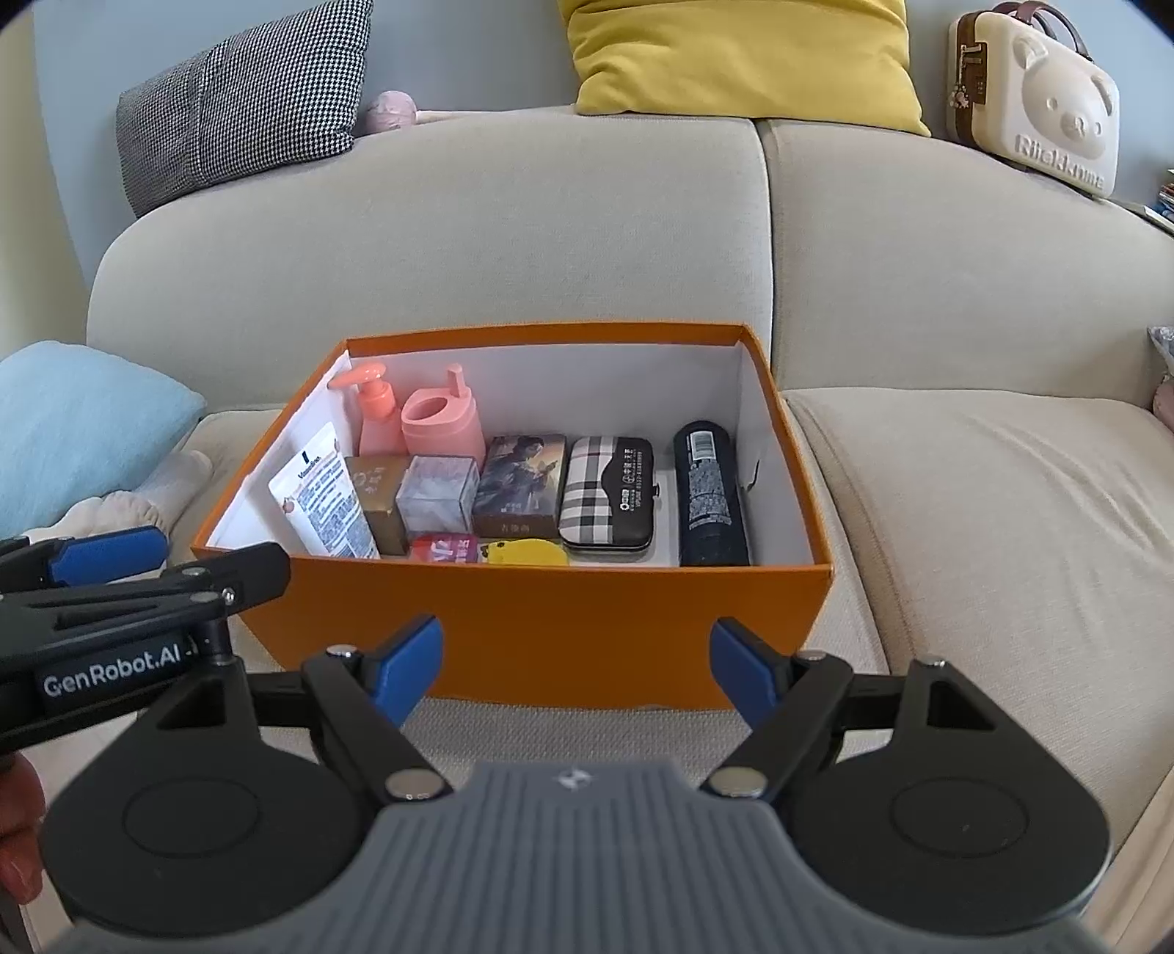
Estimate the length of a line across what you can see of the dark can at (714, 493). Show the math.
Real size ≈ 4.0 cm
Endpoints: (678, 495), (738, 492)
Size in pixels = sqrt((738 - 678)^2 + (495 - 492)^2) = 60 px
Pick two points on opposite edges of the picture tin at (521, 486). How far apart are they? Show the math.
Real size ≈ 5.8 cm
Endpoints: (478, 483), (560, 490)
Size in pixels = sqrt((560 - 478)^2 + (490 - 483)^2) = 82 px
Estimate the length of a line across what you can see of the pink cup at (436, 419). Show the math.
Real size ≈ 5.6 cm
Endpoints: (401, 427), (478, 411)
Size in pixels = sqrt((478 - 401)^2 + (427 - 411)^2) = 79 px
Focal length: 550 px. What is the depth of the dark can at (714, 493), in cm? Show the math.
Distance from the camera = focal length * real size / size in pixels = 550 * 4.0 / 60 = 36.7 cm
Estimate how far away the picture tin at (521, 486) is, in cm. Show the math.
Distance from the camera = focal length * real size / size in pixels = 550 * 5.8 / 82 = 38.9 cm
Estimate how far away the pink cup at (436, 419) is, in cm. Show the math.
Distance from the camera = focal length * real size / size in pixels = 550 * 5.6 / 79 = 39.0 cm
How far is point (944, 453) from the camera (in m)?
0.414
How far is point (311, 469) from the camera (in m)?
0.285
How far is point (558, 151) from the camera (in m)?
0.487
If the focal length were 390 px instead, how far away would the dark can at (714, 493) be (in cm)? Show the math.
Distance from the camera = focal length * real size / size in pixels = 390 * 4.0 / 60 = 26.0 cm
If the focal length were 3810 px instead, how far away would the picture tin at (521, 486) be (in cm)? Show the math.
Distance from the camera = focal length * real size / size in pixels = 3810 * 5.8 / 82 = 269.5 cm
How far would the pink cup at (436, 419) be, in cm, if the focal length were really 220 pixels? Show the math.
Distance from the camera = focal length * real size / size in pixels = 220 * 5.6 / 79 = 15.6 cm
